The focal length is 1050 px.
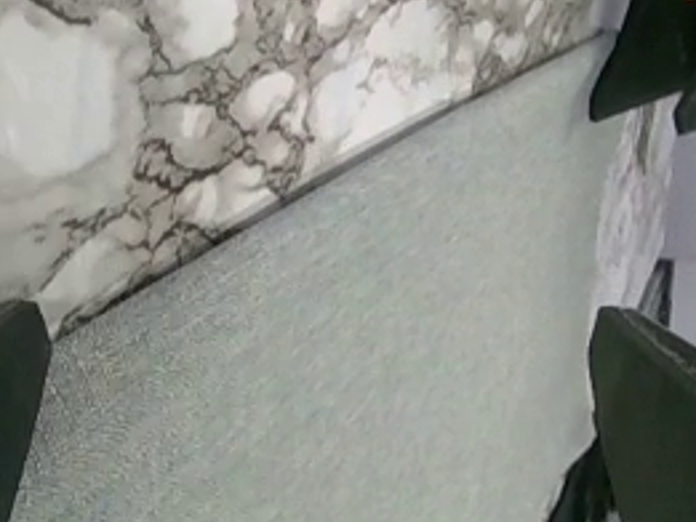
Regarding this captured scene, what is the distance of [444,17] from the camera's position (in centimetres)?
30.8

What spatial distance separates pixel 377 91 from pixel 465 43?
0.076 metres

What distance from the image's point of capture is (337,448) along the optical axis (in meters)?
0.284

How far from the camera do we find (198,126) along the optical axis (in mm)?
190

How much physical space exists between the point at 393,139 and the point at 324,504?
0.100 m

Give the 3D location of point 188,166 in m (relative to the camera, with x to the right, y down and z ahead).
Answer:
(-0.029, -0.017, 0.190)

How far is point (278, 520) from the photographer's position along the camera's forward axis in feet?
0.837

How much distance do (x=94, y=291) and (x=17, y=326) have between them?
0.022 m

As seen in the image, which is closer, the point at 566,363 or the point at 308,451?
the point at 308,451

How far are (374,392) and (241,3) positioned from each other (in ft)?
0.461

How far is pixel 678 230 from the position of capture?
3.348 ft

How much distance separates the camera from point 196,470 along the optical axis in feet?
0.690

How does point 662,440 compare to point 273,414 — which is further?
point 273,414

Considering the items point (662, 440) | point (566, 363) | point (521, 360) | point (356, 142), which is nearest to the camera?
point (662, 440)

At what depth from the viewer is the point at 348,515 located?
0.300 m

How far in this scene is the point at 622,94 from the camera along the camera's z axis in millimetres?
536

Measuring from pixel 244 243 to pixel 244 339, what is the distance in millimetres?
21

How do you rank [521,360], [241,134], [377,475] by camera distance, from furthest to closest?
[521,360]
[377,475]
[241,134]

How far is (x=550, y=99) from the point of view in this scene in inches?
17.79

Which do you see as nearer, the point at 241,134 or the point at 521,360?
the point at 241,134

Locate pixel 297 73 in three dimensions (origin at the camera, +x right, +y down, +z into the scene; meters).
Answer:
(-0.011, -0.041, 0.224)

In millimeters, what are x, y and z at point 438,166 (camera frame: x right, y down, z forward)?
(28, -30, 323)

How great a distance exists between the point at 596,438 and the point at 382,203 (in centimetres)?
53.1
